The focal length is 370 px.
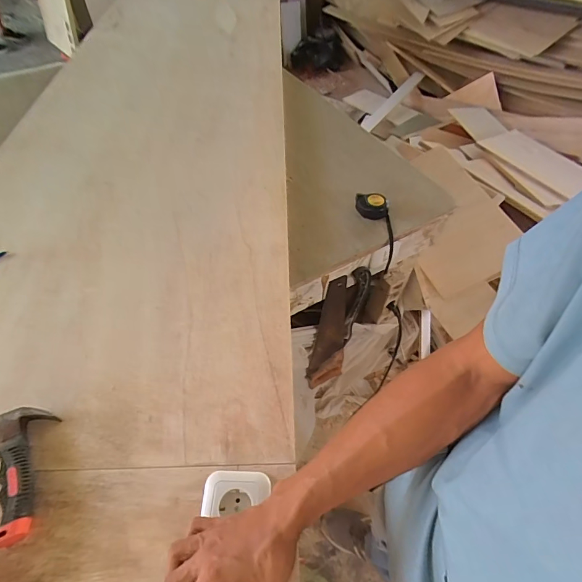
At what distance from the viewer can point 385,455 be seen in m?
0.366

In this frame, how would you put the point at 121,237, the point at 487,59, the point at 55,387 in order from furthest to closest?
the point at 487,59 → the point at 121,237 → the point at 55,387

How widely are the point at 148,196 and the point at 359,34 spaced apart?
214.8 cm

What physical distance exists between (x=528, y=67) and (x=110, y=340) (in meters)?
2.019

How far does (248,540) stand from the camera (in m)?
0.368

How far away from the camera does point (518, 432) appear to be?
0.948 feet

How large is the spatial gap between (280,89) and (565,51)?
1.367 meters

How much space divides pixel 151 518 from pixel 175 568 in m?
0.079

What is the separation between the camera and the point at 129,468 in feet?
1.565

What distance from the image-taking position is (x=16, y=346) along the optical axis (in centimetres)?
58.3

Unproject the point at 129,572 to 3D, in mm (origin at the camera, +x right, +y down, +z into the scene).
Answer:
(-180, 314, 414)

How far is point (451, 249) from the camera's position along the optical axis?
3.852 ft

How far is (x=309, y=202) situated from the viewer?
859 mm

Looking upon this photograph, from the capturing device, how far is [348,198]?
843 millimetres

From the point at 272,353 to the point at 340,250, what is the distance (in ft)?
0.909

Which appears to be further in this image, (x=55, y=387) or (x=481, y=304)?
(x=481, y=304)

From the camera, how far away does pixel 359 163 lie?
0.914 meters

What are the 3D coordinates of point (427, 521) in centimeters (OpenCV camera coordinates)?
(14.0, 23.5, 37.8)

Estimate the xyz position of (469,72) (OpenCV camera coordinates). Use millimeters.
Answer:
(837, -1023, 1735)

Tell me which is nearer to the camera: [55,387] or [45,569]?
[45,569]

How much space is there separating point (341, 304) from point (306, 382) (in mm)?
341

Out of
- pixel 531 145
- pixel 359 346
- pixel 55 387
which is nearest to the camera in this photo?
pixel 55 387
